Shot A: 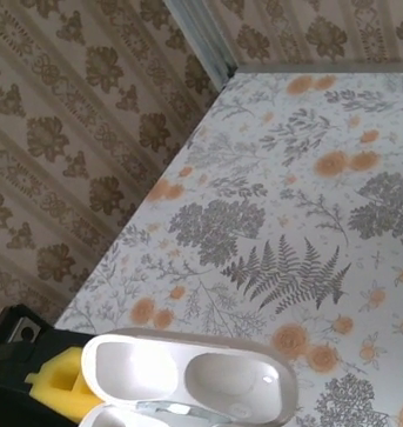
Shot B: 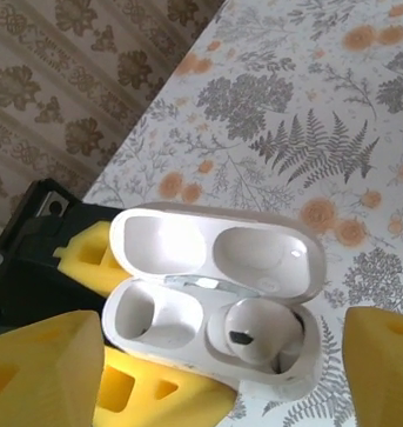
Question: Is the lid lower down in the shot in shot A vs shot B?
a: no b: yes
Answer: b

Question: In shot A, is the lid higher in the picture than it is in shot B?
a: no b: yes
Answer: a

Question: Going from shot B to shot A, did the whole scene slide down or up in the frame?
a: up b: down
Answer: b

